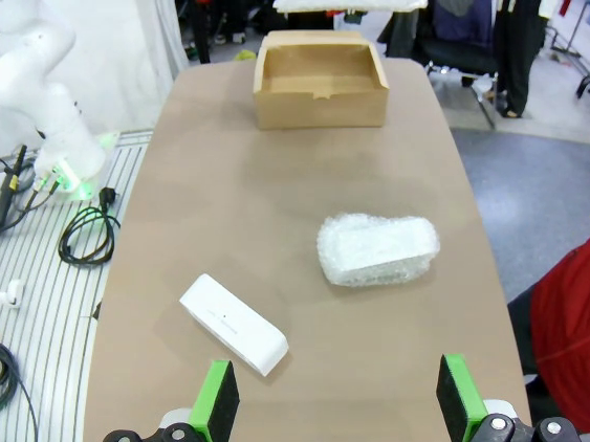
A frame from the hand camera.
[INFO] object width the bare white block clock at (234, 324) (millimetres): 52
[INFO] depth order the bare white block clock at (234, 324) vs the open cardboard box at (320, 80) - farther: open cardboard box
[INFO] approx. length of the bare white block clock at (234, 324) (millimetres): 139
